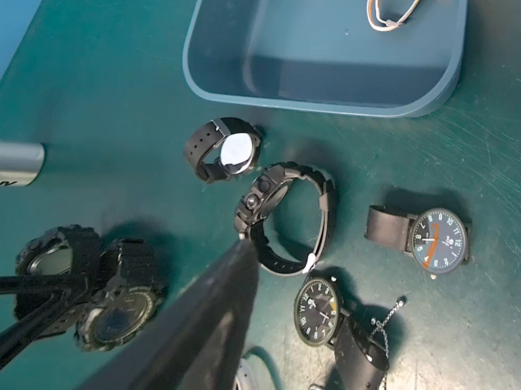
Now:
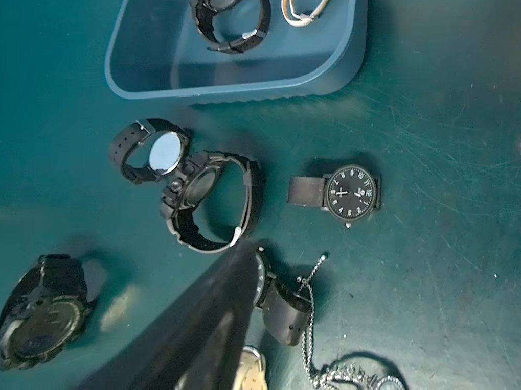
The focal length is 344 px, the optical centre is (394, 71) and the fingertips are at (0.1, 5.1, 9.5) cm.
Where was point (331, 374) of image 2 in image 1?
out of view
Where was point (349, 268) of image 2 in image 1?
[430, 321]
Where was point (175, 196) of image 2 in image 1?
[250, 213]
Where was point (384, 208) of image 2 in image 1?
[473, 262]
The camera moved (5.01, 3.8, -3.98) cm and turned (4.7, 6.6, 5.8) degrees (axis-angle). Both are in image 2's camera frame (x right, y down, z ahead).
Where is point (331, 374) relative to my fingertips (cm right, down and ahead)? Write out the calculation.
Same point in image 1: out of view, so can't triangulate
Depth by eye ≈ 24.5 cm
Right of the camera ≈ -4.5 cm
Down from the camera ≈ 20.2 cm
Offset = (right, down, depth) - fingertips = (-4.5, 20.2, 24.5) - (0.1, 5.1, 9.5) = (-4.6, 15.1, 15.0) cm
Between the fingers? no
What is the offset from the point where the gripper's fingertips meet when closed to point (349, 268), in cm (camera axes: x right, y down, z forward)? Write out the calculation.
Same point in image 1: (430, 321)
Lens distortion: small
Without the rotation = (430, 321) rotated by (-4.7, -6.6, -5.8) degrees = (419, 361)
Disparity in y = 361 - 268 = 93 px
Pixels from centre = 361 - 71 = 290 px
Depth = (focal length * move down - pixels from centre * move ahead) / disparity = (344 * 3.8 - 290 * (-3.98)) / 93 = (1307.2 - (-1154.2)) / 93 = 2461.4 / 93 = 26.5 cm
Right of the camera ≈ -3.5 cm
Down from the camera ≈ 14.2 cm
Offset = (right, down, depth) - fingertips = (-3.5, 14.2, 26.5) - (0.1, 5.1, 9.5) = (-3.6, 9.1, 17.0) cm
Between the fingers? no
